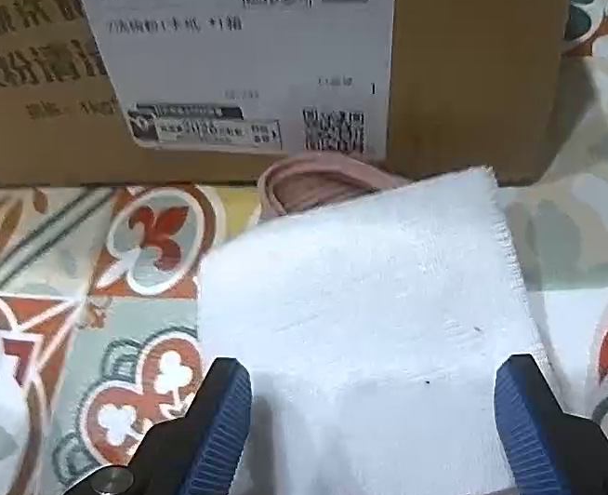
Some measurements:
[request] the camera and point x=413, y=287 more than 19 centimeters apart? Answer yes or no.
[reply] no
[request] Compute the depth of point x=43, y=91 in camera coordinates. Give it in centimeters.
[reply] Roughly 14.8 centimeters from the viewpoint.
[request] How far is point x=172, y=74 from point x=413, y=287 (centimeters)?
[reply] roughly 7.8 centimeters
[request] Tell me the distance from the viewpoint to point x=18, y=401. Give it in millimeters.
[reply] That's 147 millimeters.
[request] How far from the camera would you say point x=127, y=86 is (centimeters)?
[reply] Looks like 14.2 centimeters.
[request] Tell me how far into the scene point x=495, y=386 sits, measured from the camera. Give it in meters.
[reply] Around 0.115 meters.
